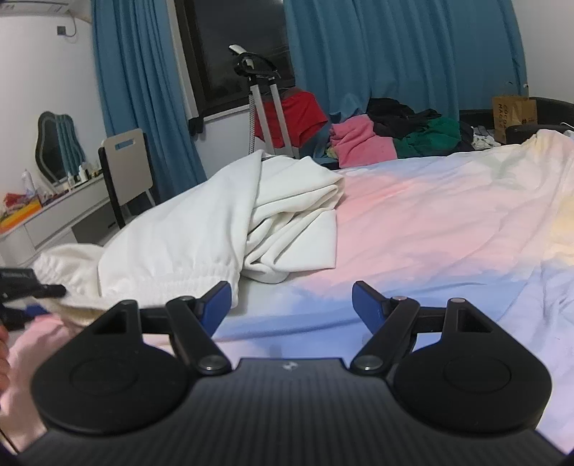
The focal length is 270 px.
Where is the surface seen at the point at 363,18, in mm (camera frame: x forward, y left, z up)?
(1246, -436, 1286)

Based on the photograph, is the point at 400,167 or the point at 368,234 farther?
the point at 400,167

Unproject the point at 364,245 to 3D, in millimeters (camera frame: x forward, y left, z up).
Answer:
(354, -96, -26)

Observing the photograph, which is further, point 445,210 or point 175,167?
point 175,167

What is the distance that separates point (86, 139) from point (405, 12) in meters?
2.416

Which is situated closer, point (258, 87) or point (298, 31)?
point (258, 87)

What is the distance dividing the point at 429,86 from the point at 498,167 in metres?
1.264

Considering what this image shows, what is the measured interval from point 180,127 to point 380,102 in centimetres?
132.2

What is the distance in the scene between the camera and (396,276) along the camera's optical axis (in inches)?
11.23

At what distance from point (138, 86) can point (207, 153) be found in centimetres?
78.7

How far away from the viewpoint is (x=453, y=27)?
1.151 m

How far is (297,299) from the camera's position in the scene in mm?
297

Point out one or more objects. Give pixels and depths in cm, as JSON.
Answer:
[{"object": "metal stand", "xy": [259, 108], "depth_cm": 109.3}, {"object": "bedspread", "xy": [431, 229], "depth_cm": 34.6}]

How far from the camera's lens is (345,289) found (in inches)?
11.41

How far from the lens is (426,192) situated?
0.438 m

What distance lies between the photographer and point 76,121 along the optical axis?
4.544ft

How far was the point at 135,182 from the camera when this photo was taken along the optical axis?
1287 mm

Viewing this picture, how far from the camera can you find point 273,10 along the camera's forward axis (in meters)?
1.388
